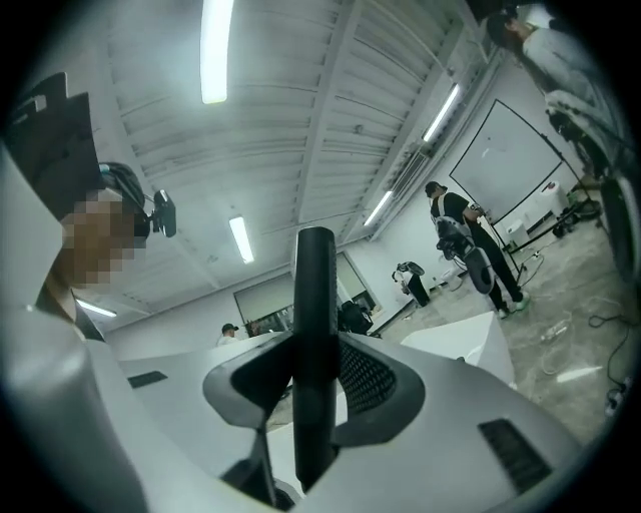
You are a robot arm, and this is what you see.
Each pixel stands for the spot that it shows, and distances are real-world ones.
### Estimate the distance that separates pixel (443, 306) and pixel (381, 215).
286 centimeters

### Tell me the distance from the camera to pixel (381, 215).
I'd say 414 centimeters.

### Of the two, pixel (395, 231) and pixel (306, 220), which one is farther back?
That would be pixel (395, 231).

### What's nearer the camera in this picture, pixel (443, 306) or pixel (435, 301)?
Should be pixel (443, 306).

